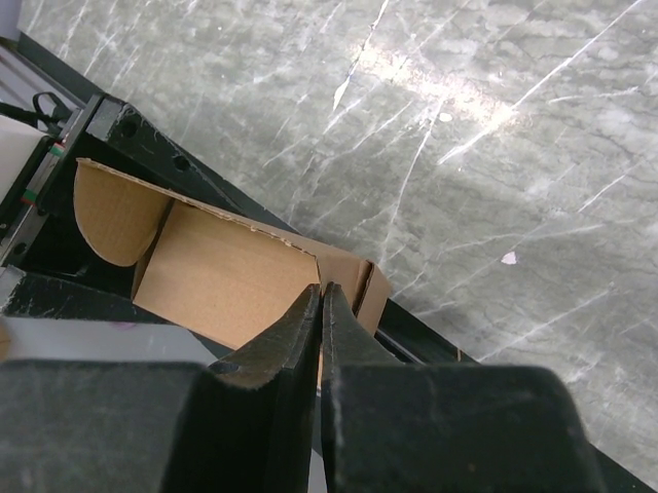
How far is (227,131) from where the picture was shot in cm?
37.4

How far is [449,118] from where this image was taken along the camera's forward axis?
280 mm

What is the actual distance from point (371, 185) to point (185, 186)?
0.469ft

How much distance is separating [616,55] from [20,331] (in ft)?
2.38

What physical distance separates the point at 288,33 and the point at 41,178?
0.776 feet

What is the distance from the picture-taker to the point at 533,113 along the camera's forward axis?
25.6 centimetres

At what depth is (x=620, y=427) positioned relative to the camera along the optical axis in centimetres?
24.2

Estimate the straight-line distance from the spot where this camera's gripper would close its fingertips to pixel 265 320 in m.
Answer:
0.04

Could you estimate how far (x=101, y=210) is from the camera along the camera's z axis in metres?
0.17

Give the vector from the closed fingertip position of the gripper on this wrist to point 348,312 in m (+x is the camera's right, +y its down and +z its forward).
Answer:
(0.008, 0.000, -0.037)

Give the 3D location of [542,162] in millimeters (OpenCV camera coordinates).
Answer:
(130, -52, 255)

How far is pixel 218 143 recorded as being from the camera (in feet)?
1.25

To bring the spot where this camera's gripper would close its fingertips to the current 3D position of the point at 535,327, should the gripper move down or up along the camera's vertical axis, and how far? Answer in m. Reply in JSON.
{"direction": "down", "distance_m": 0.035}

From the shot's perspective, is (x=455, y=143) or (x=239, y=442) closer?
(x=239, y=442)

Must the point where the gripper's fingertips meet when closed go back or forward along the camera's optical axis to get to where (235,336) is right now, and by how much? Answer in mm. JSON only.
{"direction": "forward", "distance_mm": 35}

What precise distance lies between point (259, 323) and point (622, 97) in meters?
0.24

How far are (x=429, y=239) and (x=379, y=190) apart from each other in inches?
2.08

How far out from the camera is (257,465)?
5.1 cm

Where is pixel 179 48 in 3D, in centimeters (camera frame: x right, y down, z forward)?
(-15.6, -19.5, 39.9)

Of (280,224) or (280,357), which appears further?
(280,224)

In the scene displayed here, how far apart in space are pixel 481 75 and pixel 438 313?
0.546 feet

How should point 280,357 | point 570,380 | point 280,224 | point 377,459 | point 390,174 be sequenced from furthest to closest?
point 280,224
point 390,174
point 570,380
point 280,357
point 377,459

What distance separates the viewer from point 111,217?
0.17m

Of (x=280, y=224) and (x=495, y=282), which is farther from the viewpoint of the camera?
(x=280, y=224)

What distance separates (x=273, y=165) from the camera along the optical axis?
13.84 inches

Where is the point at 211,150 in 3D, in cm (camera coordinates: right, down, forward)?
(-12.0, -9.0, 38.5)

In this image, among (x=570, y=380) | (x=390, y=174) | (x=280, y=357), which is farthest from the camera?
(x=390, y=174)
